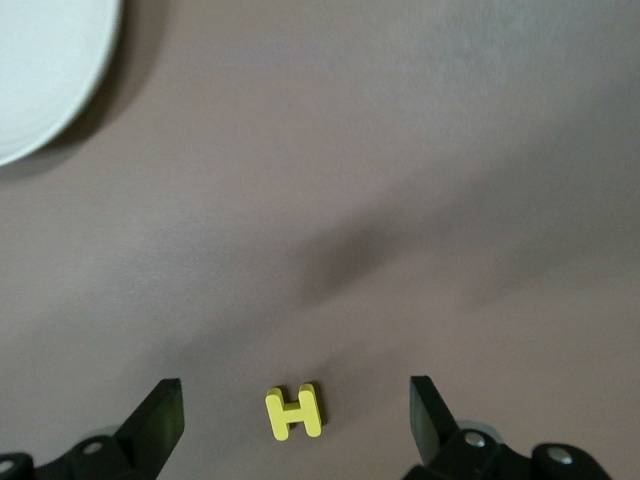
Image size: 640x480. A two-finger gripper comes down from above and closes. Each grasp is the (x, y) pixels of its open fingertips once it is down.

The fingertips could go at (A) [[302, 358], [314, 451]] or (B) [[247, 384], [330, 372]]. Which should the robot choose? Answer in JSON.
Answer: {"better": "A", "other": "slips"}

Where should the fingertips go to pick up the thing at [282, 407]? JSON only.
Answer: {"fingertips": [[255, 413], [337, 402]]}

